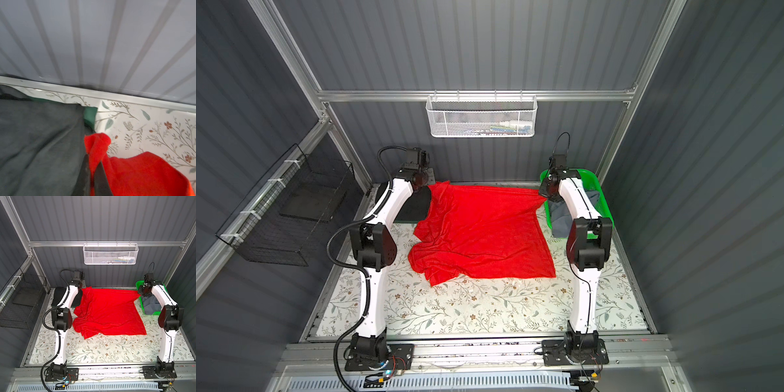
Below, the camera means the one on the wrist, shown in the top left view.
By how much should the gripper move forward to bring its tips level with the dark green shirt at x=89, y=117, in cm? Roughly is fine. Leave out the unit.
14
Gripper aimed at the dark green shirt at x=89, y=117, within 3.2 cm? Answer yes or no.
no
